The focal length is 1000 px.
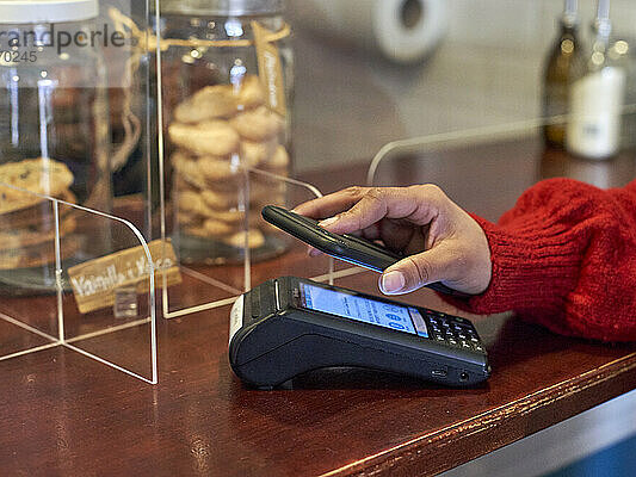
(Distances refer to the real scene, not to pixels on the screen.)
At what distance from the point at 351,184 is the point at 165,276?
382 mm

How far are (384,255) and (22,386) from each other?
280 mm

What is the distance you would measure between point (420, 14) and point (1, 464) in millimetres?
962

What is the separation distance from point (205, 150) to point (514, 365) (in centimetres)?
38

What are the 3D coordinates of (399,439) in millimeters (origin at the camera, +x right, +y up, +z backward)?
(53, -131, -648)

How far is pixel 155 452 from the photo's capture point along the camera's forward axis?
0.63m

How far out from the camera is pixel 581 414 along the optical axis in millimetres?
746

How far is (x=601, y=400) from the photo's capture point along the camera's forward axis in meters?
0.75

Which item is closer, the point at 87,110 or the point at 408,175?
the point at 87,110

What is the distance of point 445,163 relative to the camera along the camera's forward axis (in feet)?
4.56

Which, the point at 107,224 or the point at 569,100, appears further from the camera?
the point at 569,100

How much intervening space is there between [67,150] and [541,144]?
840mm

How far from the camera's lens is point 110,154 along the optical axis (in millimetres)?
920

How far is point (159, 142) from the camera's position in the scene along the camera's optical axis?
909mm

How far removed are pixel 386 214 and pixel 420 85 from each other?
2.41 feet

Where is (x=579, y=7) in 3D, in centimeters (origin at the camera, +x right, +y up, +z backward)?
(41, 36, -155)

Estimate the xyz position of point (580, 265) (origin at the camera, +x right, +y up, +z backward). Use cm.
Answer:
(21, -2, -80)

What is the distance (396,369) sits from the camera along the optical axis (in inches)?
27.9

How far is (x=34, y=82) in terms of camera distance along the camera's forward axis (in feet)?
2.81

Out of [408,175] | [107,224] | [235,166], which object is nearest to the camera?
[107,224]

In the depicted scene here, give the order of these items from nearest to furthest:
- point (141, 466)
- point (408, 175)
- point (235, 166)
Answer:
point (141, 466) < point (235, 166) < point (408, 175)

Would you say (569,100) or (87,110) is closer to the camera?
(87,110)

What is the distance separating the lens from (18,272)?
87 centimetres
